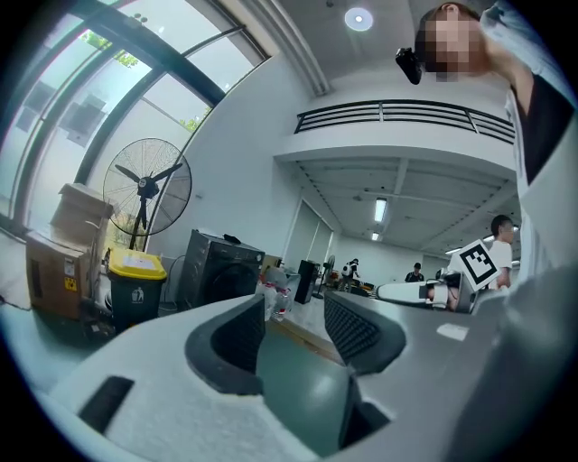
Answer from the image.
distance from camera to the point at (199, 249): 3.2 ft
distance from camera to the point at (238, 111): 4.9 ft
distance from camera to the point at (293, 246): 11.7 ft
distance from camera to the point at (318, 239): 16.3 ft
